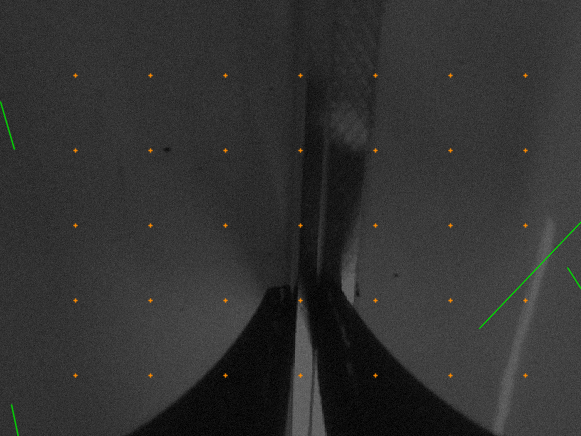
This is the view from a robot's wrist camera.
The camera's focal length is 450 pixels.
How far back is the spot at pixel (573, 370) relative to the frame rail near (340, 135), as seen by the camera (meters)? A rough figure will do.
0.03
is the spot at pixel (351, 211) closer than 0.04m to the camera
no
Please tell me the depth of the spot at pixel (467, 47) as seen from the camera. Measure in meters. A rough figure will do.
0.10
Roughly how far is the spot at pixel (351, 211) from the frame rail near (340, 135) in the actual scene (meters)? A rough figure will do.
0.02
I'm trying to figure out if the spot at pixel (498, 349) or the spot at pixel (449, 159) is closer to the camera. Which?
spot at pixel (449, 159)
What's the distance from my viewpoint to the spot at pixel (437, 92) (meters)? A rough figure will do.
0.10
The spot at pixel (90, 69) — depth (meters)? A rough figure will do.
0.10
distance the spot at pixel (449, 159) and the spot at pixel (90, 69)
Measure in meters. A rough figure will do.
0.08
